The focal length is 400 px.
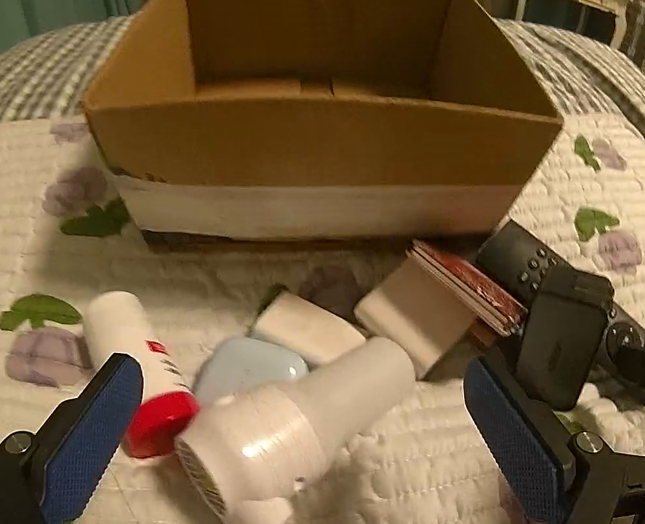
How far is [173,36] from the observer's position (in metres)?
0.238

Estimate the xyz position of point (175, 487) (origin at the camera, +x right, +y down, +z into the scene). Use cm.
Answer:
(-5.7, 9.1, 13.4)

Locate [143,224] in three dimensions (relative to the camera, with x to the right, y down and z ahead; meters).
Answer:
(-0.098, -0.020, 0.204)

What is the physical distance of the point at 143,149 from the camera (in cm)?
15.4

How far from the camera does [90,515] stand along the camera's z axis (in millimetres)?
115

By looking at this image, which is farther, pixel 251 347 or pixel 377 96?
pixel 377 96

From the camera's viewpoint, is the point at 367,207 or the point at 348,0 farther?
the point at 348,0

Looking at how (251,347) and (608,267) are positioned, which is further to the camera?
(608,267)

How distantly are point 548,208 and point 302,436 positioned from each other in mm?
247

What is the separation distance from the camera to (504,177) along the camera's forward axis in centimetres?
18.4

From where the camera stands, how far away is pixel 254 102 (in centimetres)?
14.2

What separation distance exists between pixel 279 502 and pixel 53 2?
6.174 ft

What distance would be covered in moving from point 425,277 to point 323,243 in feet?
0.232

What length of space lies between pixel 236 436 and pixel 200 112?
0.117 m

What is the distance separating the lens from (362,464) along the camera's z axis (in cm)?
14.8

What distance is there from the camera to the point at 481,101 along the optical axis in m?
0.241

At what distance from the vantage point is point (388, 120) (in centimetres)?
15.2

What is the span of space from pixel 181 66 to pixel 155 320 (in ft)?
0.618

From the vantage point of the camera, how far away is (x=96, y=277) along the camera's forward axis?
0.211m

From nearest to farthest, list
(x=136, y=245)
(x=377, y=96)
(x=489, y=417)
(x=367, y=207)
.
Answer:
(x=489, y=417) → (x=367, y=207) → (x=136, y=245) → (x=377, y=96)

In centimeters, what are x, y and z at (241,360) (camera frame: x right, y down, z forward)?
(-3.7, 4.5, 17.8)

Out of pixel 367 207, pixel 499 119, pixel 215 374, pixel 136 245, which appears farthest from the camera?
pixel 136 245

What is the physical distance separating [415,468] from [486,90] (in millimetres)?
227
